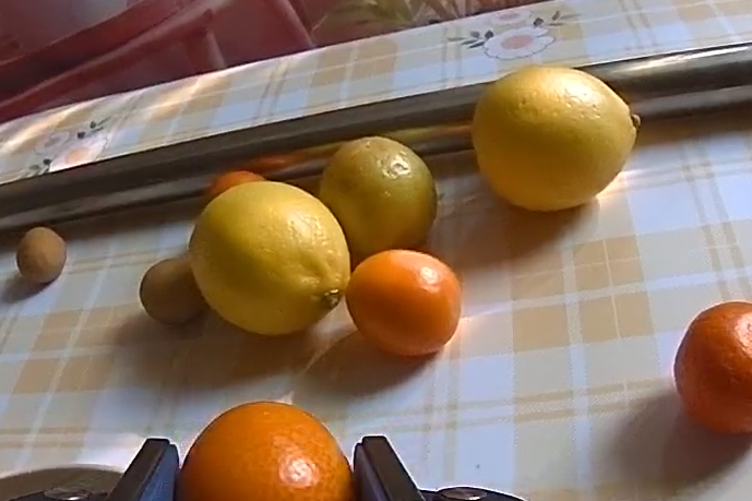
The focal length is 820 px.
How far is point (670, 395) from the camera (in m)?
0.231
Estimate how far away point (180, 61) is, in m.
0.784
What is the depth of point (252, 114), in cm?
45.7
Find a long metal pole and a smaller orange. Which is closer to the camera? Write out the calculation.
Long metal pole: pixel (130, 190), depth ~ 40.3 cm
Smaller orange: pixel (403, 298), depth ~ 26.8 cm
Depths: 26.8 < 40.3
Closer to the camera: smaller orange
